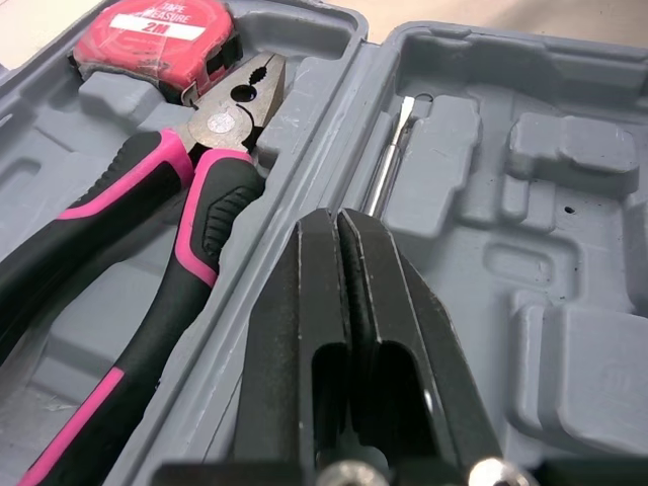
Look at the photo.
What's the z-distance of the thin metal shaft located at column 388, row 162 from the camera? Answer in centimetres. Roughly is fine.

13 cm

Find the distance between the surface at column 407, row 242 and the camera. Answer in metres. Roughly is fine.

0.11 m

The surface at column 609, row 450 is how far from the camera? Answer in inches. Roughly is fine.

3 in

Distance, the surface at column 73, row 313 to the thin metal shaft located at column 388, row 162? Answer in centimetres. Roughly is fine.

10 cm

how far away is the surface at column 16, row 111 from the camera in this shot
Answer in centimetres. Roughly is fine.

15 cm

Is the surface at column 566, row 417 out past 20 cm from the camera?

no

